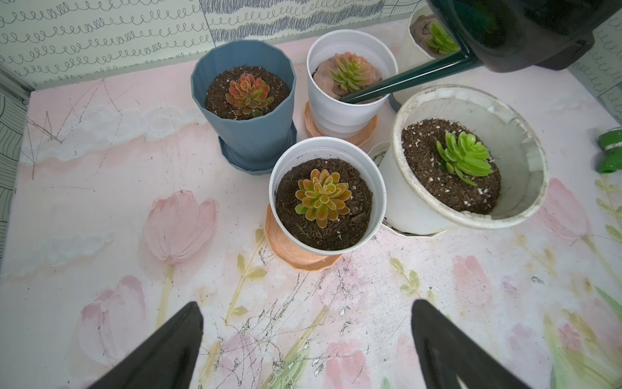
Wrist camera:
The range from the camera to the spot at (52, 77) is 44.8 cm.
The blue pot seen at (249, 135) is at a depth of 28.2 cm.
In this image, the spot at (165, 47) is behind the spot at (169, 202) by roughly 11.1 cm.
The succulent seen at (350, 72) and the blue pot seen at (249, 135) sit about 16.4 cm from each other.
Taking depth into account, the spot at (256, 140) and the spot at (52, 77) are 50.4 cm apart.
